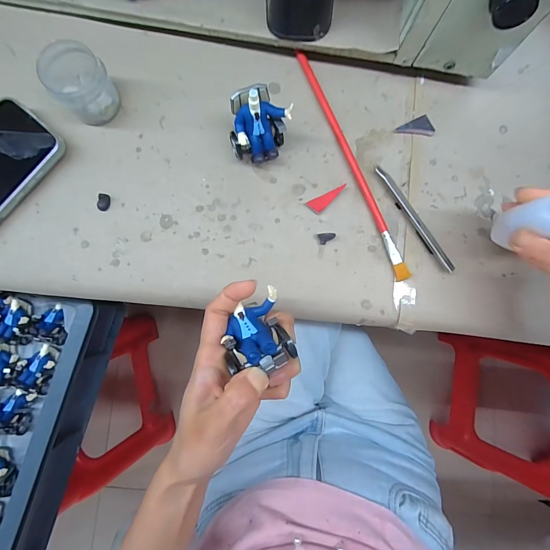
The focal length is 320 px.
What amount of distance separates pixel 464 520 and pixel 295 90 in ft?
4.584

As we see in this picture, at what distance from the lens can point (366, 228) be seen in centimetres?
31.4

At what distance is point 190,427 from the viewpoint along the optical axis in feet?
0.676

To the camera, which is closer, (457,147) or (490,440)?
(457,147)

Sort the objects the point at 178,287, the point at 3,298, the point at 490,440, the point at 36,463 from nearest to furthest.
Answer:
1. the point at 178,287
2. the point at 36,463
3. the point at 3,298
4. the point at 490,440

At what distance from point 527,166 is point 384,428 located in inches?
13.61

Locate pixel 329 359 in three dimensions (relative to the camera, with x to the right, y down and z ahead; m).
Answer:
(0.075, 0.117, 0.440)

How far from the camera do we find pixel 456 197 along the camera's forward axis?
32.1cm

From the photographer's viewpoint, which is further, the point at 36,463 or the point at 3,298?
the point at 3,298

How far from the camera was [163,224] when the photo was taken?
309mm

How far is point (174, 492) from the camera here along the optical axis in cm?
23.0

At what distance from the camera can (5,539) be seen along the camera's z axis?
14.69 inches

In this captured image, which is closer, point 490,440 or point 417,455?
point 417,455

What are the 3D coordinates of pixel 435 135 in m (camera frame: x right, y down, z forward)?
(0.164, -0.143, 0.324)

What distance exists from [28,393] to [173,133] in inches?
16.04

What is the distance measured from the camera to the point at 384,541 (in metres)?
0.290

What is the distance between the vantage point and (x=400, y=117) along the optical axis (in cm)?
32.8

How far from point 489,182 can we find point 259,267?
252 mm

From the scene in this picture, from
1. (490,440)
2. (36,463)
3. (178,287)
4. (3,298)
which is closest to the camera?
(178,287)

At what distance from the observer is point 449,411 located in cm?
92.5

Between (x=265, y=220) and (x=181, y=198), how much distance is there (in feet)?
0.282

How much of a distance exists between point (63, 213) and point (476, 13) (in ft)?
1.324

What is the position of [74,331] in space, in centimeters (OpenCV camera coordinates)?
(-25.2, 7.1, 39.8)
